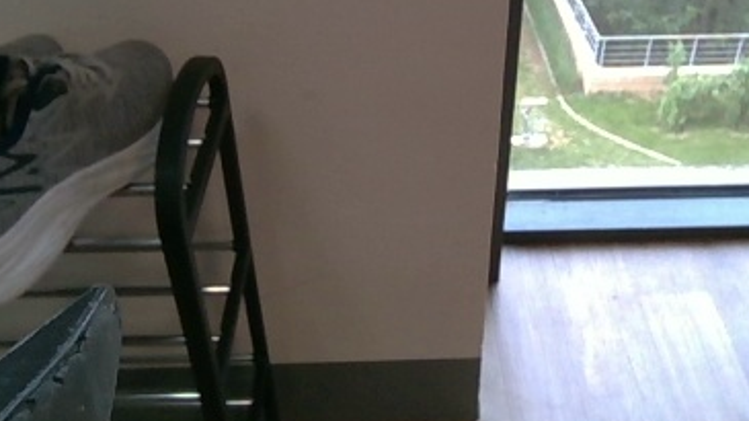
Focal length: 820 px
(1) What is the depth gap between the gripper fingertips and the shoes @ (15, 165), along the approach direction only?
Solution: 29.5 centimetres along the approach axis.
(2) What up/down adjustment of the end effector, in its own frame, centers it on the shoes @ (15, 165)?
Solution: Shift 16.6 centimetres down.
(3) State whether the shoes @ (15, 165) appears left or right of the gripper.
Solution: Easy: left.
